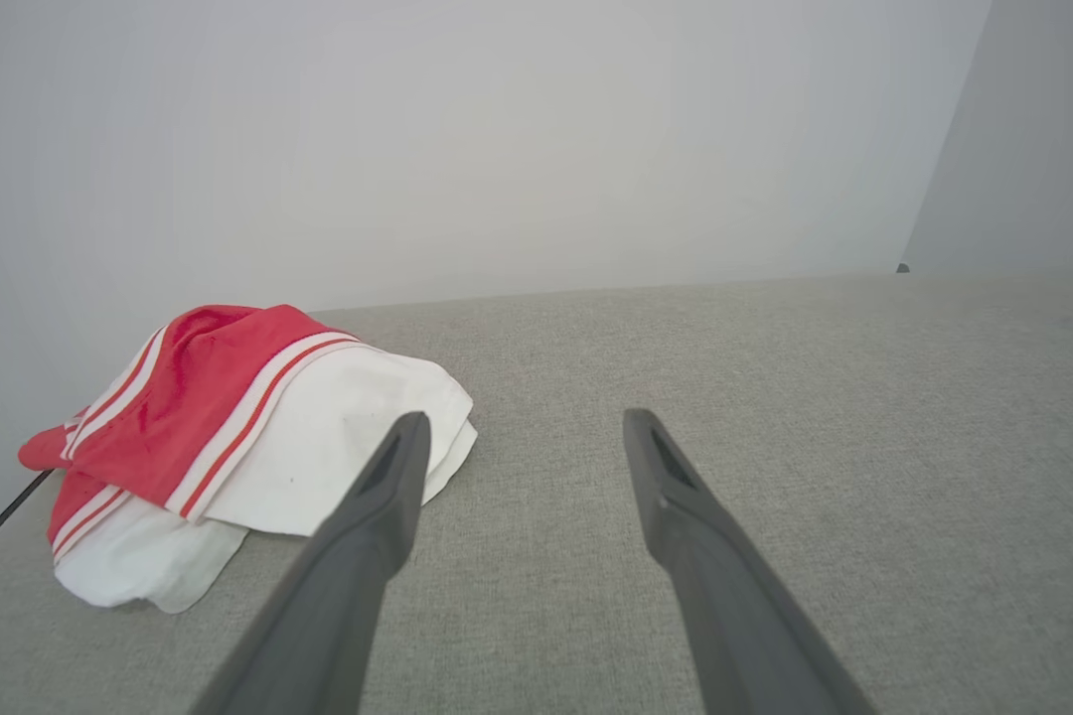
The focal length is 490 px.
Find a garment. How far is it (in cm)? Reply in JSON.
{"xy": [220, 448], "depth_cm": 22.5}
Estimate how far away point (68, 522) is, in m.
0.24
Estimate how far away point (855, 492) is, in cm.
22.6
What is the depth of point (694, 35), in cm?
50.0
